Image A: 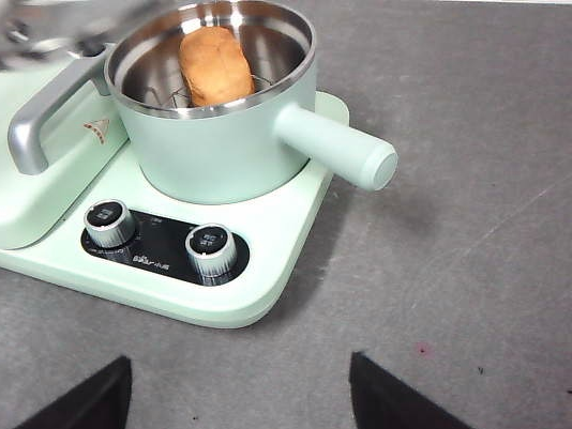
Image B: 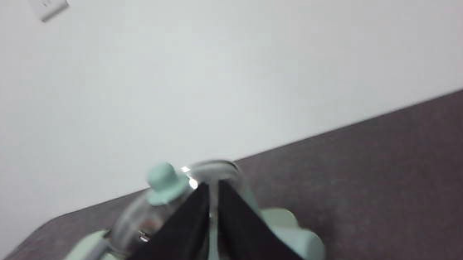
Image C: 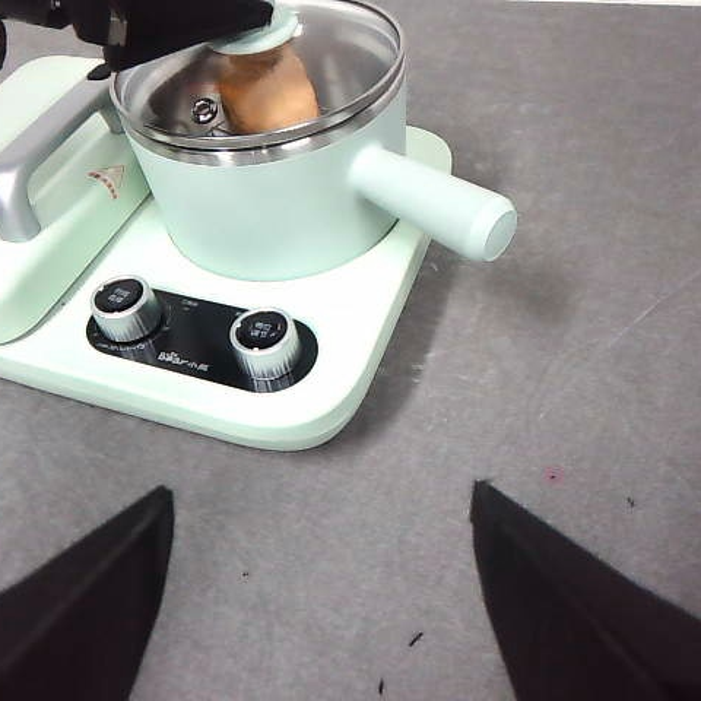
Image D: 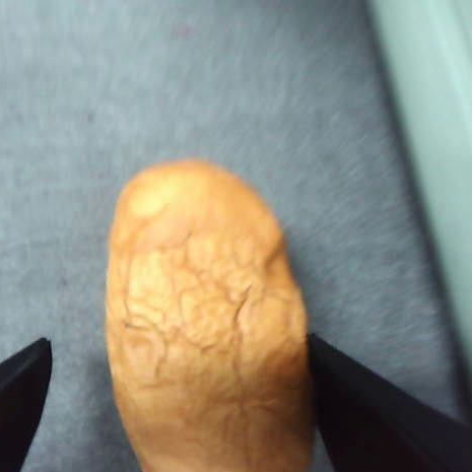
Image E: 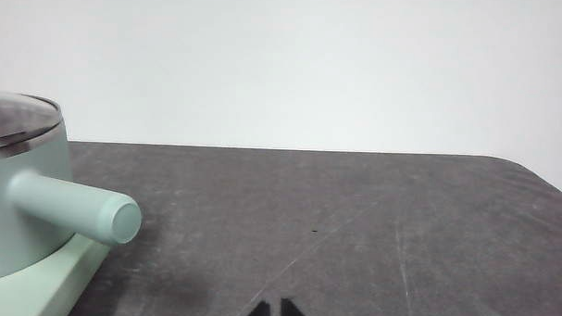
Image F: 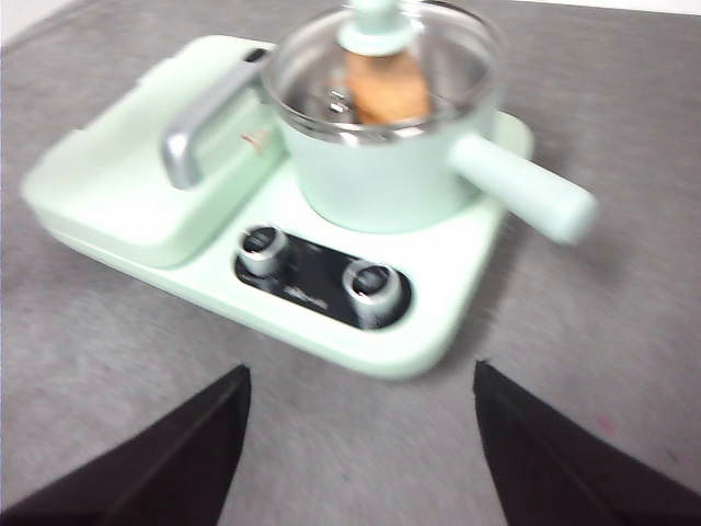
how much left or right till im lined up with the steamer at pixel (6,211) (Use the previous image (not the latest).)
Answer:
left 6.6 inches
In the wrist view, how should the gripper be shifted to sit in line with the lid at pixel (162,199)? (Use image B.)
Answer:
left 2.0 inches, then down 6.2 inches
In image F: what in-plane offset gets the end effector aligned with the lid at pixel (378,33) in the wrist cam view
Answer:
right 0.4 inches, then up 3.6 inches
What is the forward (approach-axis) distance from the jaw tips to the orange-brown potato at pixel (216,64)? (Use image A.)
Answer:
10.7 inches
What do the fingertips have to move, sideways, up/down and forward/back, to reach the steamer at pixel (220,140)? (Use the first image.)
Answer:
left 0.5 inches, then up 1.0 inches, then forward 9.0 inches
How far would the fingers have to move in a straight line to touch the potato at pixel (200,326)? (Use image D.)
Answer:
0.9 inches
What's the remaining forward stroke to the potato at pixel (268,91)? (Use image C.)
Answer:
10.7 inches
